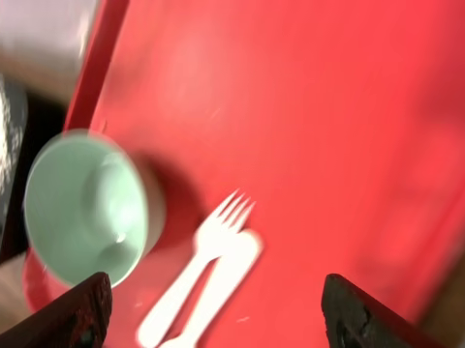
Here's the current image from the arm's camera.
Alignment to the red tray located at 341,106, two components please: lateral and vertical. In metres, please. No need to be exact. Reply in plain English. -> 0.08 m to the right and 0.03 m up in the gripper's own frame.
Would the hand remain short of the red tray located at 341,106 following a 0.2 m forward move along its axis? -> No.
Suppose you drive the end effector forward by 0.07 m. Would you still come up short of the fork located at 223,223? -> Yes.
With respect to the gripper, is the pale green bowl located at 94,202 located on the left or on the right? Answer in a sentence. -> I'd say left.
What's the forward offset of the pale green bowl located at 94,202 from the fingertips along the tool axis? In metres, please. No need to be exact. Tell me briefly. -> About 0.17 m along the axis.
